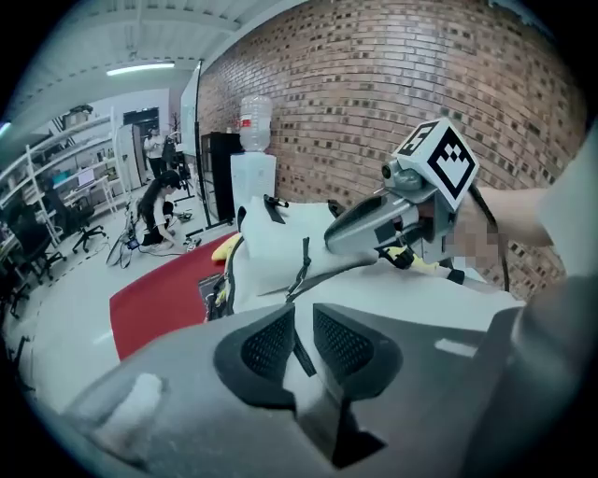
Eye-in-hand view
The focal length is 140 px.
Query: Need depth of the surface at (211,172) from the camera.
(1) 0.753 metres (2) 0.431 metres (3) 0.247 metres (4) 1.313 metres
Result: 4
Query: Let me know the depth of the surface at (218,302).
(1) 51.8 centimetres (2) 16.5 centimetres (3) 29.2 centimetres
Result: 2
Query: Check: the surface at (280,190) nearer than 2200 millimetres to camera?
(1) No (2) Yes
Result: 2
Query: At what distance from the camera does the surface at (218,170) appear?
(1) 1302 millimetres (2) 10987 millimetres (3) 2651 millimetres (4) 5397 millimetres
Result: 1
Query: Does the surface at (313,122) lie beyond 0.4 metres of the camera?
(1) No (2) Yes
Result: 2
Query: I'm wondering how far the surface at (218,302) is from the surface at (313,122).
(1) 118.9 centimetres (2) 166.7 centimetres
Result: 1
